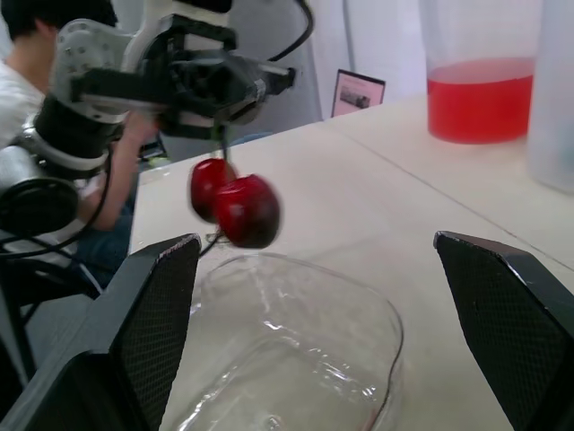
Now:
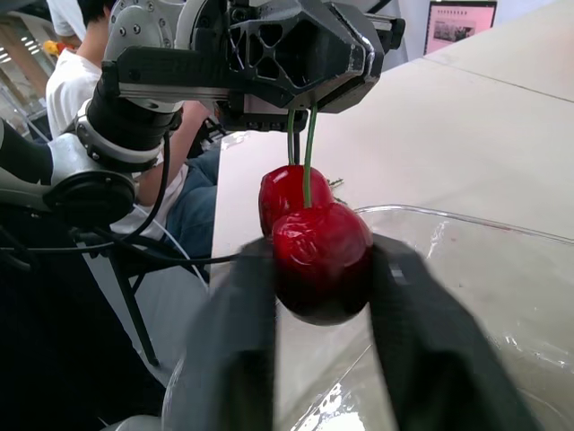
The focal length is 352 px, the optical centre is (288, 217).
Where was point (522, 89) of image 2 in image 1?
[387, 161]
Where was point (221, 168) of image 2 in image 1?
[140, 199]
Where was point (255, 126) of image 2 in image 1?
moved
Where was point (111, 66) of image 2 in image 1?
moved
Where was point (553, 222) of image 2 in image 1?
[386, 266]
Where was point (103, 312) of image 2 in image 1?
out of view
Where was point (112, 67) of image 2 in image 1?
moved
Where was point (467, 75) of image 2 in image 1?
[353, 143]
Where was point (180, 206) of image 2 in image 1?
[90, 232]
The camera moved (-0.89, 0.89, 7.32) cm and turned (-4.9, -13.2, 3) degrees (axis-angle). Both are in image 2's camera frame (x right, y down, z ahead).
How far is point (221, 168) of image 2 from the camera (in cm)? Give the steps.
Same point in image 1: (140, 199)
Lens distortion: small
Corrected for the turn = (140, 199) rotated by (4.9, 13.2, -3) degrees = (226, 176)
Parallax in y = 176 − 168 = 8 px, too small to triangulate
Estimated depth ≈ 55.6 cm
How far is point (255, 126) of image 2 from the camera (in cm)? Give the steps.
Same point in image 1: it moved, so can't triangulate
Estimated depth ≈ 14.9 cm
